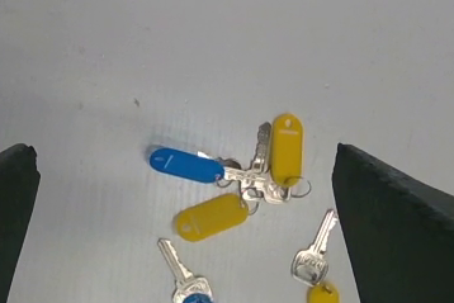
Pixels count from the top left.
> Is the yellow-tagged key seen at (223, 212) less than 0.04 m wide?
Yes
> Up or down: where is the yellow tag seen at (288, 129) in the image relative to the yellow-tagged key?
up
